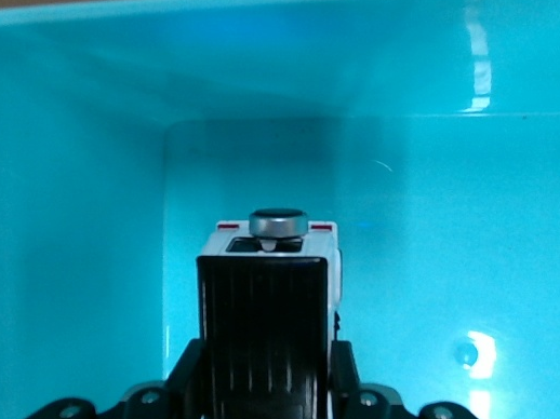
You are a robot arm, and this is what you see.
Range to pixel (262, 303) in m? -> 0.139 m.
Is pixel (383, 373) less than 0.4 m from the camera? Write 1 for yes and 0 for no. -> 1
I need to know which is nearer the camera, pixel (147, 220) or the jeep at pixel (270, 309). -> The jeep at pixel (270, 309).
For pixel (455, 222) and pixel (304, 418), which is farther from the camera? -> Pixel (455, 222).
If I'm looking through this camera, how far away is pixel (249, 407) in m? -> 0.142 m.
